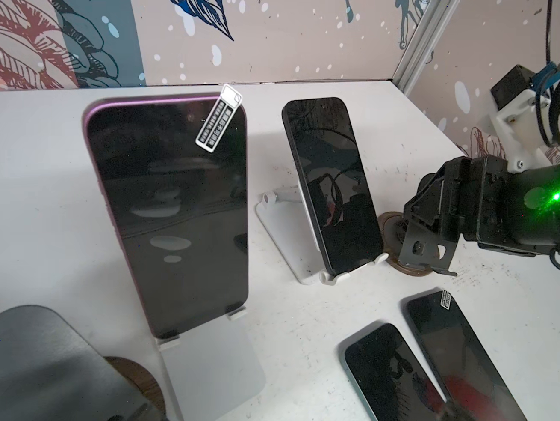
**Approaching the black phone at (331, 185) to sweep it apart from the purple-edged phone at (172, 212): come at it from the right or left, in camera terms?**
left

**Assuming they are the same real size, which would fill less of this camera's frame, the black phone at (331, 185) or the purple-edged phone at (172, 212)?**
the black phone

**Spin the picture a full turn in its own plane. Which side of the black phone at (331, 185) is the purple-edged phone at (172, 212) on then, right or left?**
left

**If the two were slid sideways, each keeping its distance from the camera, until they overlapped in the picture, which of the black phone at (331, 185) or the purple-edged phone at (172, 212) would be on top?**
the purple-edged phone

